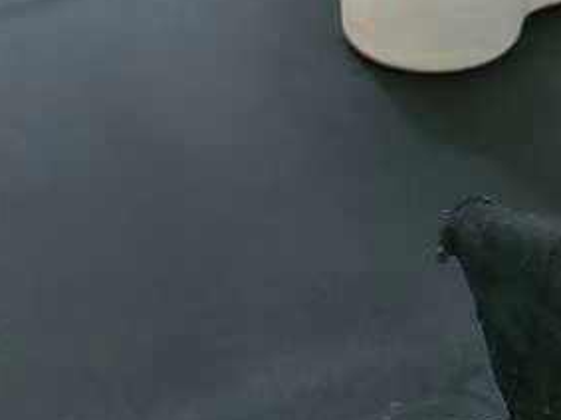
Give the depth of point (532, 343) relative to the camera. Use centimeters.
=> Close to 9.3cm.
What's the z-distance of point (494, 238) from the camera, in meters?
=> Maybe 0.100m.
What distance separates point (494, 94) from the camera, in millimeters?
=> 213mm, roughly.
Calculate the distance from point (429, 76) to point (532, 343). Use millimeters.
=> Roughly 138mm.
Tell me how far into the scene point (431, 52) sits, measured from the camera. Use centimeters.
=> About 21.8cm.
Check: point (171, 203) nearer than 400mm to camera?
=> Yep.
